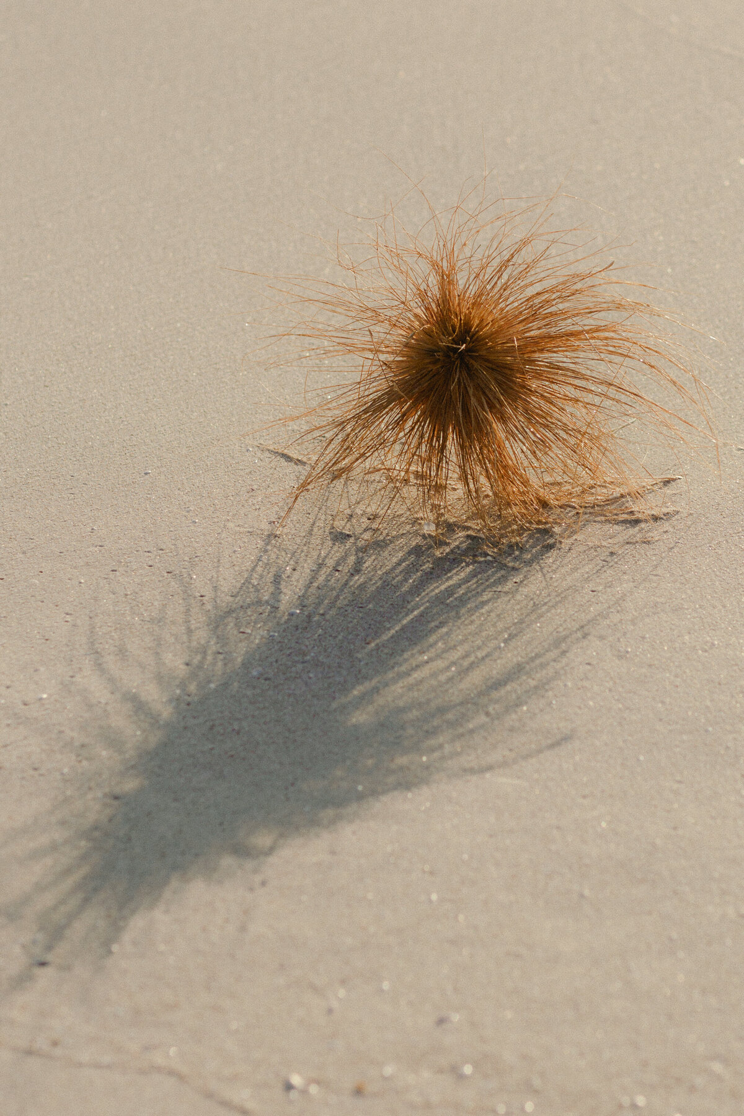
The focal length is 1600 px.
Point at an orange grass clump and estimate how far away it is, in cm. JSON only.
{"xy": [488, 373], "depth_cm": 85.5}
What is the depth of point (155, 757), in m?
0.79
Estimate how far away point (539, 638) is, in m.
0.85
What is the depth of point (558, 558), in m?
0.90
